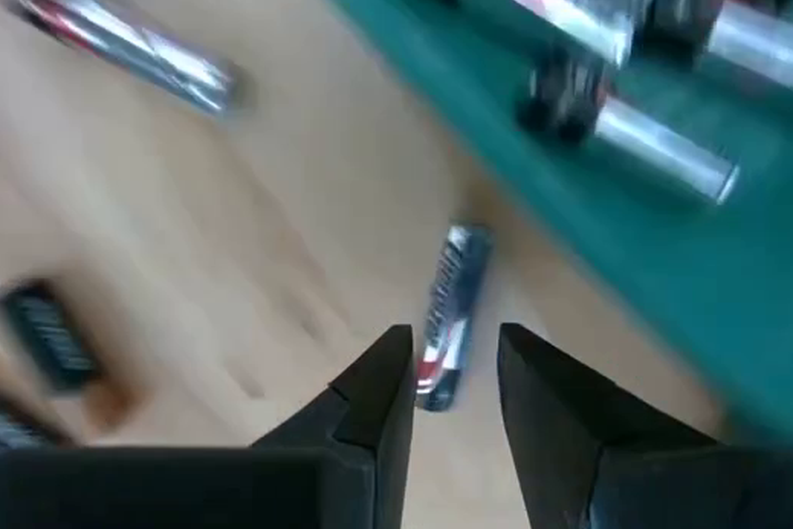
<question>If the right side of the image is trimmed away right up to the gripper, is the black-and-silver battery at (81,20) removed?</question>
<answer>no</answer>
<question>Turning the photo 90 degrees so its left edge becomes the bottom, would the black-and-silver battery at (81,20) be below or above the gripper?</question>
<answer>below</answer>
